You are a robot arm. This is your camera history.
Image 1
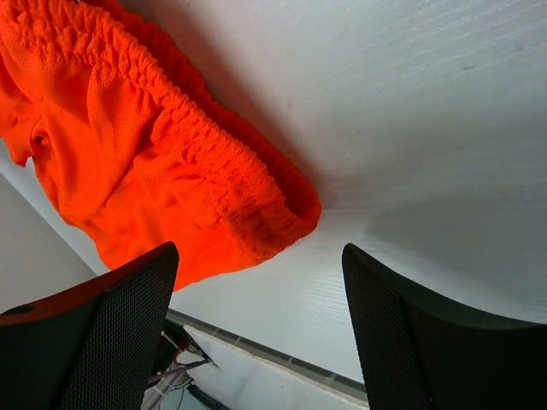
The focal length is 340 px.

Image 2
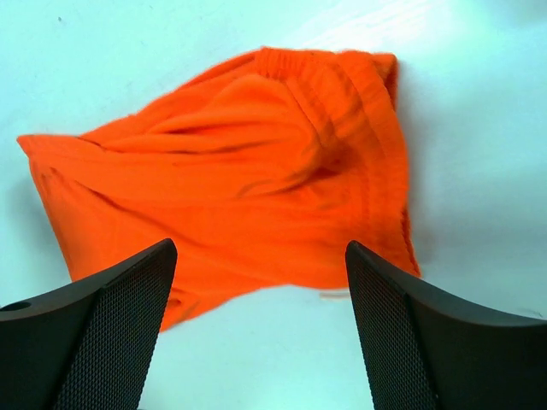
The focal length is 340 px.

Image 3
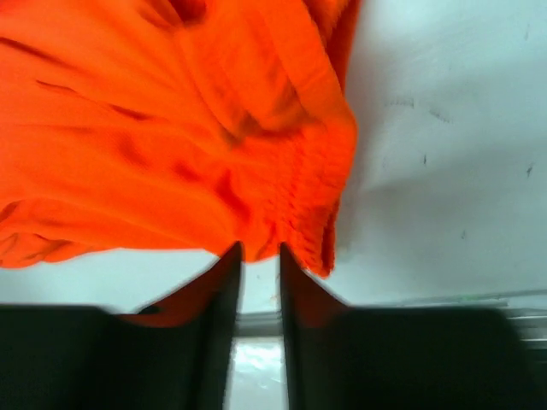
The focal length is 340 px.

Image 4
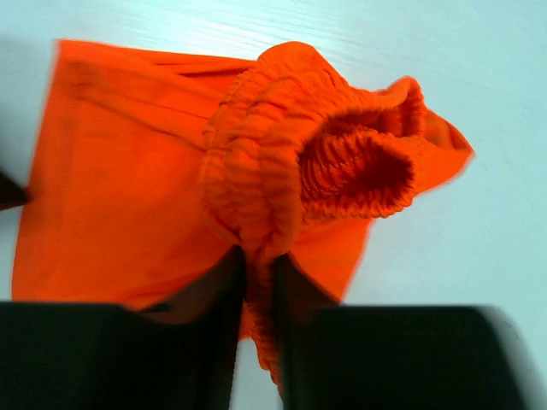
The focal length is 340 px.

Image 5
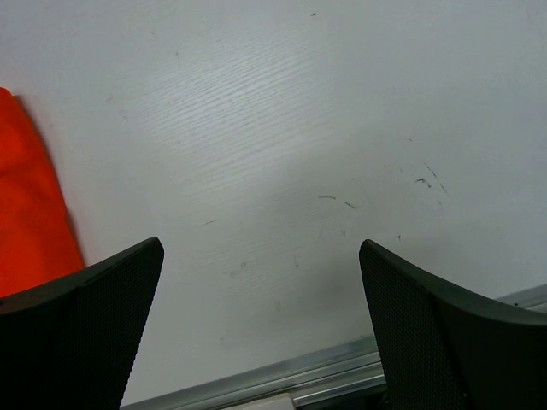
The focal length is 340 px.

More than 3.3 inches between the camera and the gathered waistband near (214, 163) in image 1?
yes

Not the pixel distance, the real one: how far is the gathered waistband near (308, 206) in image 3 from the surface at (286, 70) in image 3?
approx. 3.1 inches

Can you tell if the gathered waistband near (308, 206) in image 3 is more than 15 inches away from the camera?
no

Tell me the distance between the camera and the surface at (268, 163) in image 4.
approx. 4.0 inches

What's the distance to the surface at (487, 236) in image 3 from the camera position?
approx. 7.9 inches

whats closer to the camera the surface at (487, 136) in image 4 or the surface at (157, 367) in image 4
the surface at (157, 367) in image 4

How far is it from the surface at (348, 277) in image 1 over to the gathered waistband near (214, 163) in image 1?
approx. 3.0 inches

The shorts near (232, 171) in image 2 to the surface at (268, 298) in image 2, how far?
approx. 5.5 inches

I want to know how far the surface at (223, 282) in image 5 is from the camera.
approx. 12.8 inches

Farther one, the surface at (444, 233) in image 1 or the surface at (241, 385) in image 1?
the surface at (241, 385) in image 1

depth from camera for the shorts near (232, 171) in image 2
approx. 11.2 inches

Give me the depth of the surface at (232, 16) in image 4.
approx. 10.4 inches

